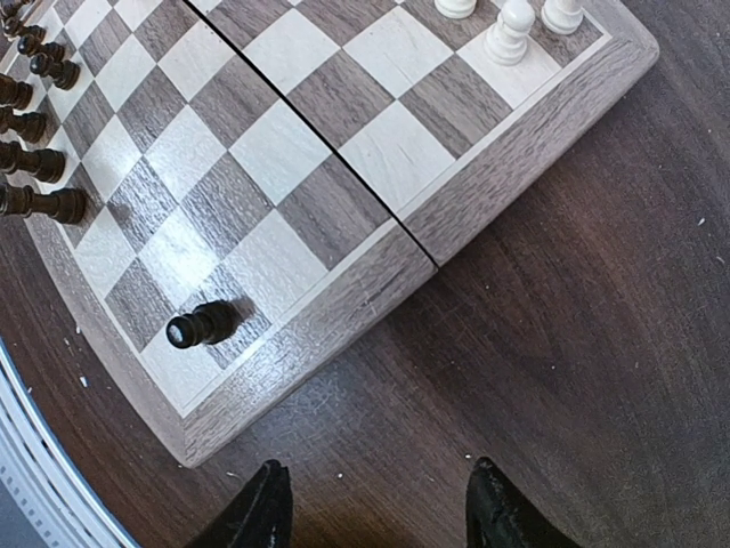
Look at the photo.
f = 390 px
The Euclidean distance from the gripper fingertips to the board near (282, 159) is 10.9 centimetres.
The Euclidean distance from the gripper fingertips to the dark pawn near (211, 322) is 7.8 centimetres.
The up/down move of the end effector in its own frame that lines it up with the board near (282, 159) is 7.0 centimetres up.
